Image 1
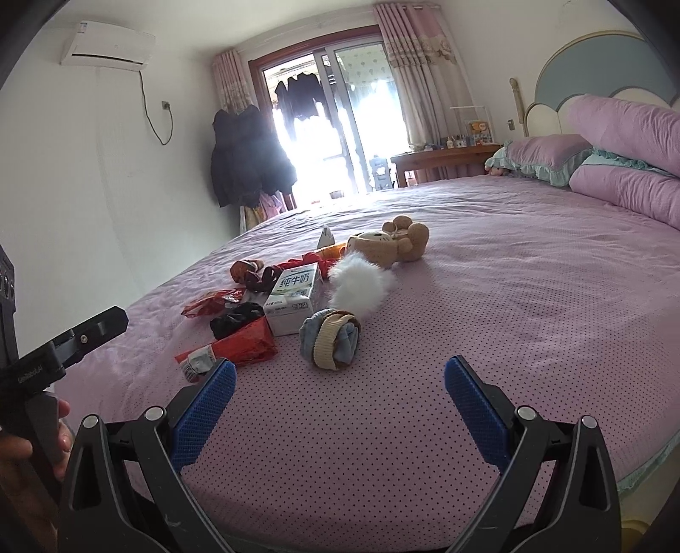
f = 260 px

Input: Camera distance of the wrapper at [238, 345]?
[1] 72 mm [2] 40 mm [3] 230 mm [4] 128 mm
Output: [3] 230 mm
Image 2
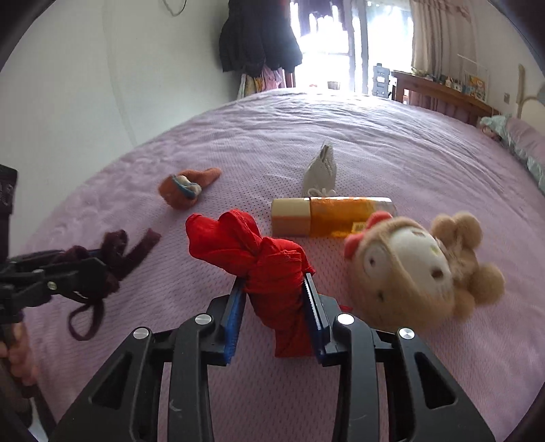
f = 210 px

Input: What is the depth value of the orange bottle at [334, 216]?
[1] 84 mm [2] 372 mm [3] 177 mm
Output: [3] 177 mm
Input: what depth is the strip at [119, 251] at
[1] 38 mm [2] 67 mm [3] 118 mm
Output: [3] 118 mm
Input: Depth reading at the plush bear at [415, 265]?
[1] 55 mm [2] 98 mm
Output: [2] 98 mm
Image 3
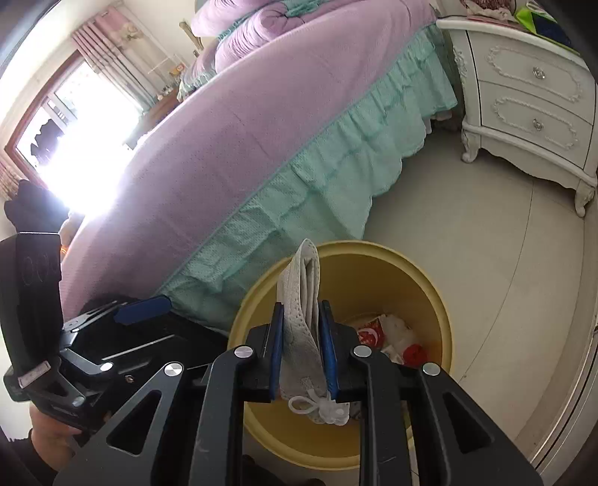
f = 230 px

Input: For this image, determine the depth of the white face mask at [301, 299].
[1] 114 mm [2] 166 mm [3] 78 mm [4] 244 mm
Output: [1] 114 mm
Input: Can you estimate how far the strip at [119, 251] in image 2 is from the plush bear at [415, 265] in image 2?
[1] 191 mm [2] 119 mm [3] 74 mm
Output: [1] 191 mm
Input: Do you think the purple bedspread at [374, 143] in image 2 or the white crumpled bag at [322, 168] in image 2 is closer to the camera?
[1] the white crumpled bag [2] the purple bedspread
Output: [1] the white crumpled bag
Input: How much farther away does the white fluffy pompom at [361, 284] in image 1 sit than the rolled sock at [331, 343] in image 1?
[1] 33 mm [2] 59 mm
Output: [2] 59 mm
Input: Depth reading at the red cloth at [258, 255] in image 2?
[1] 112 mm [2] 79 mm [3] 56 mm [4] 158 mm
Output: [1] 112 mm
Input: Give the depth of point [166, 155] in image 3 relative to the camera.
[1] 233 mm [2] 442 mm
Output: [1] 233 mm
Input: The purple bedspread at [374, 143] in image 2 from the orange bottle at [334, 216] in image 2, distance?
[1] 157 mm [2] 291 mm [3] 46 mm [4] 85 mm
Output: [2] 291 mm
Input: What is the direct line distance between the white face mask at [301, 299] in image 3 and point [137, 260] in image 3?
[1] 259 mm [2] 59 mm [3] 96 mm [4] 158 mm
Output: [1] 259 mm
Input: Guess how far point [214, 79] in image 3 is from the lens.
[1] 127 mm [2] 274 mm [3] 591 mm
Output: [2] 274 mm
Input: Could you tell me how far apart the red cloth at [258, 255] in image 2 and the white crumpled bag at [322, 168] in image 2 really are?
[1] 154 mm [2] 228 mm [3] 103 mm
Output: [1] 154 mm
